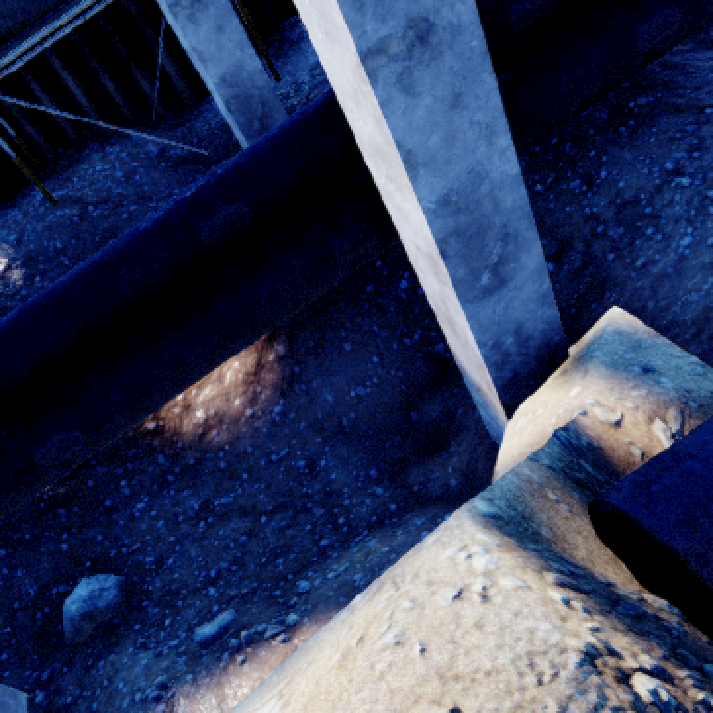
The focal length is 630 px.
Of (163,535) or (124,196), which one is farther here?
(124,196)

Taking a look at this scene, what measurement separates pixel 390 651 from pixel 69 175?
10.6 metres

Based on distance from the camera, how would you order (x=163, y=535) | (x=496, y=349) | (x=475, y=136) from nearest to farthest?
(x=475, y=136), (x=496, y=349), (x=163, y=535)

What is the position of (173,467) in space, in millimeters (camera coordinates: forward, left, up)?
(7207, 2160, -1332)

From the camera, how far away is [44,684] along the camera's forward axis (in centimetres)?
579

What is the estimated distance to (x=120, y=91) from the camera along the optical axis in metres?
11.2

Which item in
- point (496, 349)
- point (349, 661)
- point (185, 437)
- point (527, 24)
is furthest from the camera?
point (185, 437)

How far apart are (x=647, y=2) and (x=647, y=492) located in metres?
5.45

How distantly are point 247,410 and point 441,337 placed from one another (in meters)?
2.37

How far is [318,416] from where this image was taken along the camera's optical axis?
6.88 meters

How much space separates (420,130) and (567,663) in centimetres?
267

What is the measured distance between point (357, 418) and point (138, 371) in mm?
2366

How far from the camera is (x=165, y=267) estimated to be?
5485mm

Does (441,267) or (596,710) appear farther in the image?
(441,267)

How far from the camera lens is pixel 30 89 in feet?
34.7

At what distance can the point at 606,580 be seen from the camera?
230 cm

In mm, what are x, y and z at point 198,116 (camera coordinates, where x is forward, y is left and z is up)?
(11161, 2706, 4001)

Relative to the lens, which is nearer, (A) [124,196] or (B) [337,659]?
(B) [337,659]

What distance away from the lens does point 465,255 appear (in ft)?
12.4

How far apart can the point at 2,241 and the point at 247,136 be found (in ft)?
15.6

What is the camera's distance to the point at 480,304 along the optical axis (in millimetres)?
4002

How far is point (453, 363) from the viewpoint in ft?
21.8

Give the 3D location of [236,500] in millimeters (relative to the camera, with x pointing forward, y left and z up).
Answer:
(6704, 1328, -1608)
